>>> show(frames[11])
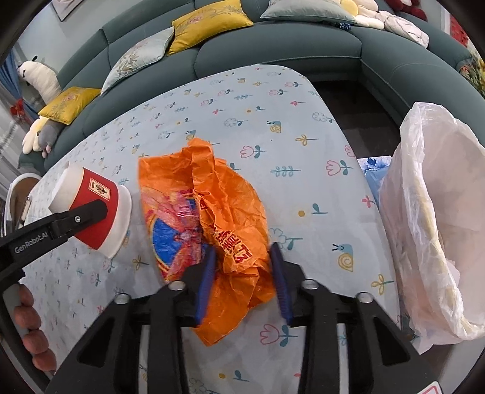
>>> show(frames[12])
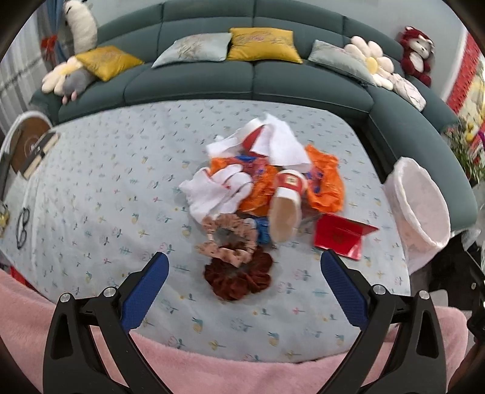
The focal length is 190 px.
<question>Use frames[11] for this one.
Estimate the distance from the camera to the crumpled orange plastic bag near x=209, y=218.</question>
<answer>116 millimeters</answer>
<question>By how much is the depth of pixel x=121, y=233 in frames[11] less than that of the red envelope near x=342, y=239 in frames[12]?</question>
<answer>104 millimeters</answer>
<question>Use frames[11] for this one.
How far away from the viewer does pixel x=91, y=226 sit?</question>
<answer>127 millimeters</answer>
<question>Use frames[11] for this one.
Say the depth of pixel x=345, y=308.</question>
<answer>63 millimeters</answer>
